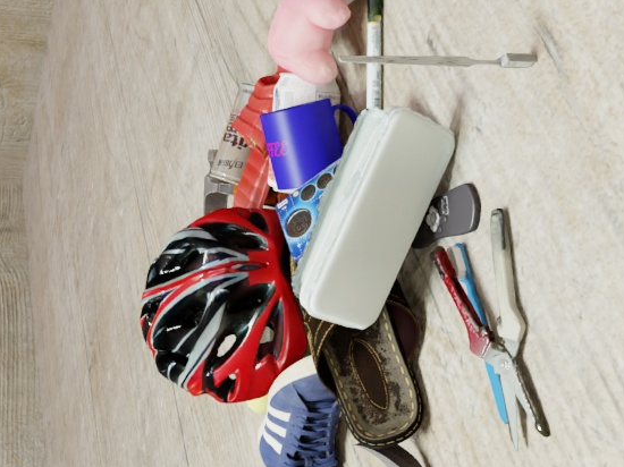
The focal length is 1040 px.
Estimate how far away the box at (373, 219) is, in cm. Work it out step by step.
Edge pixels: (415, 111), (321, 319)
Physical span across the line of sight: about 21.9 cm
Span in pixels = sqrt((415 - 321)^2 + (319 - 111)^2) = 228 px
Depth = focal length * physical span / span in pixels = 1040 * 21.9 / 228 = 99.9 cm
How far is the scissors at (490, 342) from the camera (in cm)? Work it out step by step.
Edge pixels: (497, 208), (541, 436)
Physical span across the line of sight: about 19.6 cm
Span in pixels = sqrt((541 - 497)^2 + (436 - 208)^2) = 232 px
Depth = focal length * physical span / span in pixels = 1040 * 19.6 / 232 = 87.9 cm
